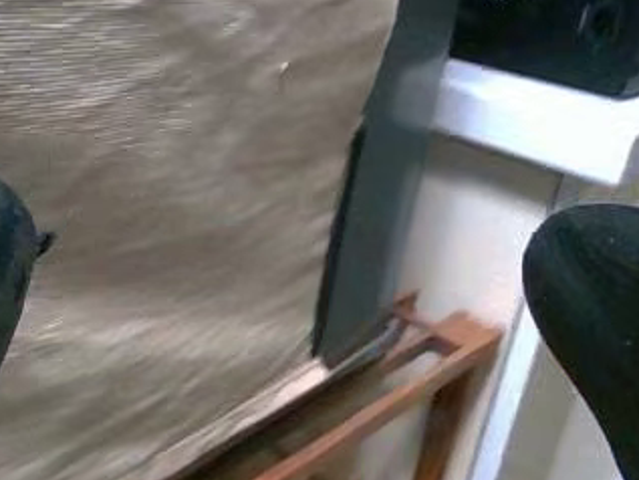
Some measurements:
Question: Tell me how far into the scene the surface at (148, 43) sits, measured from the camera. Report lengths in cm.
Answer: It's about 24.4 centimeters away.

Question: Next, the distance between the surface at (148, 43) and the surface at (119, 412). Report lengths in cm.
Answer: I get 13.7 centimeters.

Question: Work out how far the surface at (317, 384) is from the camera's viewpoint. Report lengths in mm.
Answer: Its depth is about 415 millimeters.

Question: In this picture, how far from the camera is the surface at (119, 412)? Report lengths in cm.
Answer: Looks like 30.0 centimeters.

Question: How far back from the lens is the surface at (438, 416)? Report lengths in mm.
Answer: Its depth is about 600 millimeters.

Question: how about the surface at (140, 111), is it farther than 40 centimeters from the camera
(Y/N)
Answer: N.

